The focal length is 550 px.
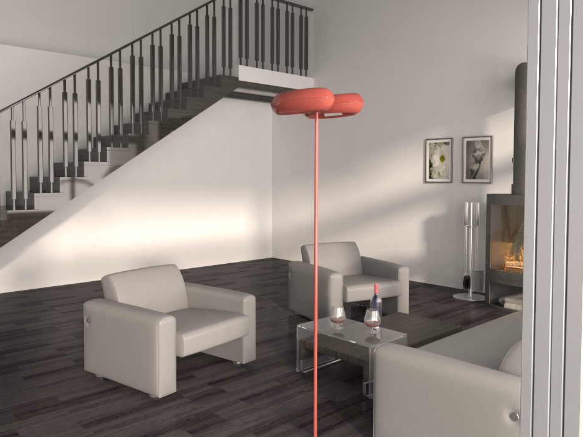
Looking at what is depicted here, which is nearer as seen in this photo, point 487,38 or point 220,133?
point 487,38

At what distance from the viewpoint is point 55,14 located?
310 inches

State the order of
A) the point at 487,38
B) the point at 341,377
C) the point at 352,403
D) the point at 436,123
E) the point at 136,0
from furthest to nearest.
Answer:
the point at 136,0, the point at 436,123, the point at 487,38, the point at 341,377, the point at 352,403

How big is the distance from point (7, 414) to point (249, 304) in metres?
1.68

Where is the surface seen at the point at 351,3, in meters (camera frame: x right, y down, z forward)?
(0.89, -3.20, 8.08)

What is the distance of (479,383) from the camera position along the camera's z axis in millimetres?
2490

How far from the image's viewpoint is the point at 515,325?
3.77m

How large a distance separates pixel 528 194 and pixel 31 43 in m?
7.93

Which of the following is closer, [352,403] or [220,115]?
[352,403]

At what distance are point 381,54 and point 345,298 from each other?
4.10 meters

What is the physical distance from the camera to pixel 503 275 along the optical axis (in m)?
5.87

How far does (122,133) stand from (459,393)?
5243 mm

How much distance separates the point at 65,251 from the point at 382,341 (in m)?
5.05

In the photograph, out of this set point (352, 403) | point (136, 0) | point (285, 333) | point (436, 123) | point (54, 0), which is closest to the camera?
point (352, 403)

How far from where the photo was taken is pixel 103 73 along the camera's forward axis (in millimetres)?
7390

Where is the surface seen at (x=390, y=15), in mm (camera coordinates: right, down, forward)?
(1386, -2837, 7580)

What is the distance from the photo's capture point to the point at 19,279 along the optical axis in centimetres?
684

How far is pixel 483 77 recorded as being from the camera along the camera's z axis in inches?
262

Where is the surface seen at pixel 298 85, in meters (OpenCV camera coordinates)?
(0.11, -2.08, 8.52)

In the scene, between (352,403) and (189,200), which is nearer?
(352,403)

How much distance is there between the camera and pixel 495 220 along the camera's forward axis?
19.5 feet

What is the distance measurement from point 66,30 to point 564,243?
8209mm

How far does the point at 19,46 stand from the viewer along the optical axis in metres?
7.57
